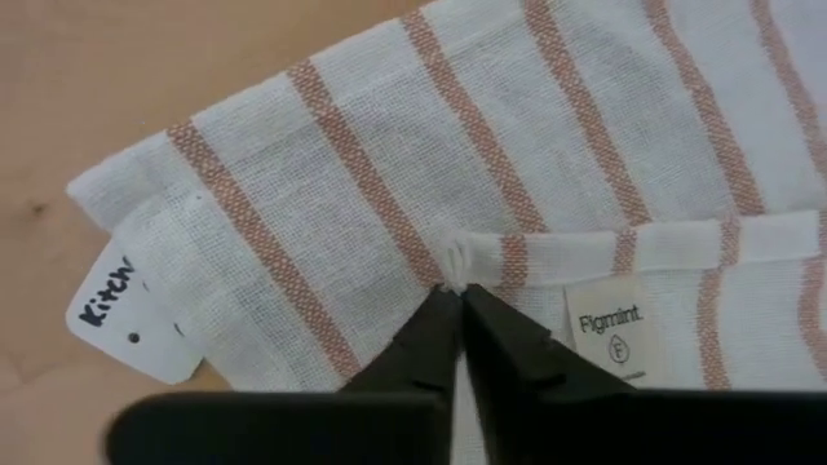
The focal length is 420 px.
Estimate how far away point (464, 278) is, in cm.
11.6
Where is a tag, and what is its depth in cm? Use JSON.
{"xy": [116, 318], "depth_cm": 10.8}
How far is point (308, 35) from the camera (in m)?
0.111
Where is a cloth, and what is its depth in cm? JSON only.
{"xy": [526, 146], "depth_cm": 11.9}
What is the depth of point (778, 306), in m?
0.131
